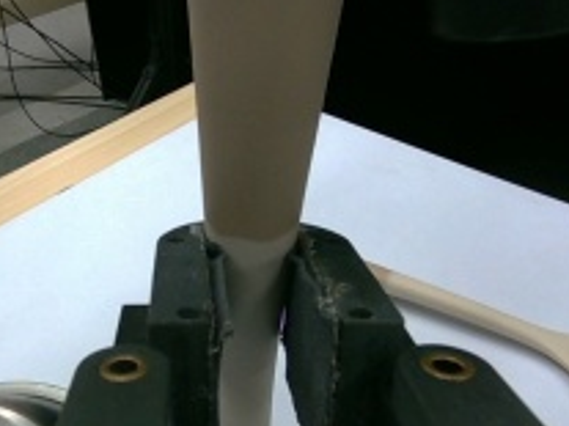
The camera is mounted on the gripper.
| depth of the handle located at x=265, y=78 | 7 centimetres |
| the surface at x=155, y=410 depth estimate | 6 centimetres |
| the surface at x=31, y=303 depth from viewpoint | 36 centimetres |
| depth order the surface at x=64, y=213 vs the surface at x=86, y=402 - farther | the surface at x=64, y=213 |
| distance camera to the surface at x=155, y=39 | 144 centimetres |
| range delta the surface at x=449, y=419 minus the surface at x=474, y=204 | -42 centimetres |
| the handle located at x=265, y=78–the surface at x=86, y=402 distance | 4 centimetres |
